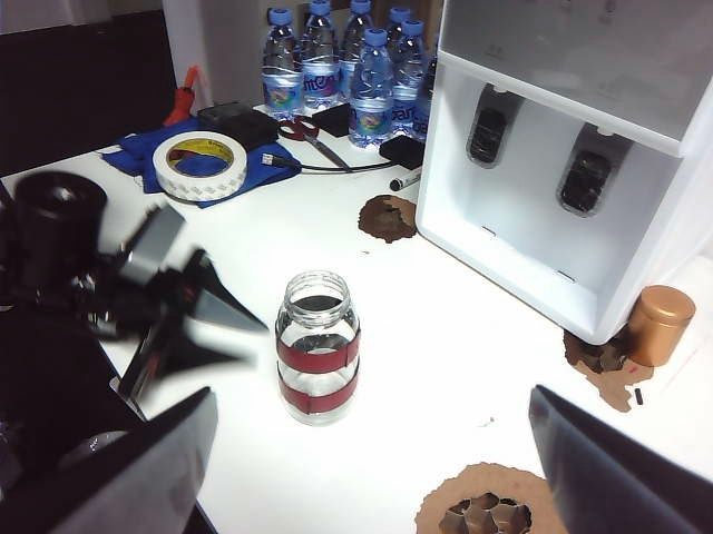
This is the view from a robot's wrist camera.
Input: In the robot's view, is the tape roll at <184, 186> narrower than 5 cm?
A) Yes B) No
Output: B) No
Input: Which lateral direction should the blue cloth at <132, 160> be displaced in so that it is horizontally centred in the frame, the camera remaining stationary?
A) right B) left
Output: A) right
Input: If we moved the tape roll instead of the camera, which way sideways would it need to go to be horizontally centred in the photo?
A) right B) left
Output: A) right
